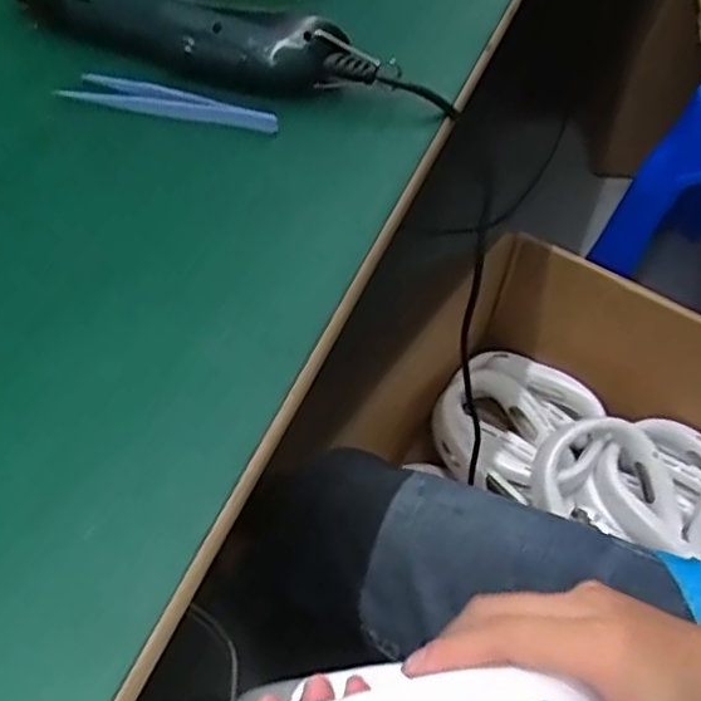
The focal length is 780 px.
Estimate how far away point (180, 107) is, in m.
0.427
